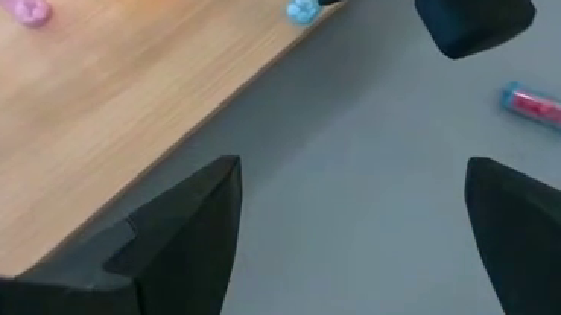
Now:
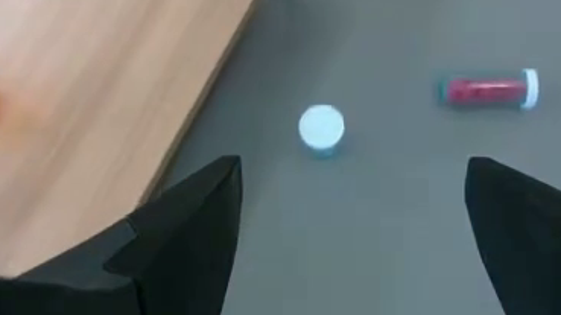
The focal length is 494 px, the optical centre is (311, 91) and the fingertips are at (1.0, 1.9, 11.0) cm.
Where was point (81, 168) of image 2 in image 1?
[200, 44]
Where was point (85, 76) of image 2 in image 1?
out of view
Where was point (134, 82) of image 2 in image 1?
out of view
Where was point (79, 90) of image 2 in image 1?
out of view
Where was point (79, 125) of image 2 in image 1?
[209, 9]
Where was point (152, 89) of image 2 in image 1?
[278, 3]
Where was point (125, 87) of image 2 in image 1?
out of view
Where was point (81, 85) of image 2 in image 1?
out of view
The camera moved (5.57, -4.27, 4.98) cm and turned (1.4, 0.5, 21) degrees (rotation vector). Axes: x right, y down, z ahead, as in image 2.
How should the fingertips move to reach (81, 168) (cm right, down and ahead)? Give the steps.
Same point in image 1: (200, 44)
Lens distortion: small
Corrected for the turn = (200, 44) rotated by (-1.4, -0.5, -21) degrees = (188, 99)
Parallax in x = 188 - 81 = 107 px
Pixels from centre = 188 - 311 = -123 px
Depth = (focal length * move right - pixels from centre * move ahead) / parallax = (494 * 5.57 - (-123) * 4.98) / 107 = (2751.58 - (-612.54)) / 107 = 3364.12 / 107 = 31.4 cm
Right of the camera = (x - centre x) * depth / focal length = (81 - 311) * 31.4 / 494 = -14.6 cm
Down from the camera = (y - centre y) * depth / focal length = (168 - 91) * 31.4 / 494 = 4.9 cm
From the fingertips = (right, down, depth) - fingertips = (-14.6, 4.9, 31.4) - (1.0, 1.9, 11.0) = (-15.6, 3.0, 20.4) cm
Between the fingers? no
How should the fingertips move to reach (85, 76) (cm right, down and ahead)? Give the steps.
Same point in image 1: out of view, so can't triangulate
Estimated depth ~ 32.5 cm
Right of the camera = (x - centre x) * depth / focal length = (85 - 311) * 32.5 / 494 = -14.9 cm
Down from the camera = (y - centre y) * depth / focal length = (76 - 91) * 32.5 / 494 = -1.0 cm
From the fingertips = (right, down, depth) - fingertips = (-14.9, -1.0, 32.5) - (1.0, 1.9, 11.0) = (-15.9, -2.9, 21.5) cm
Between the fingers? no
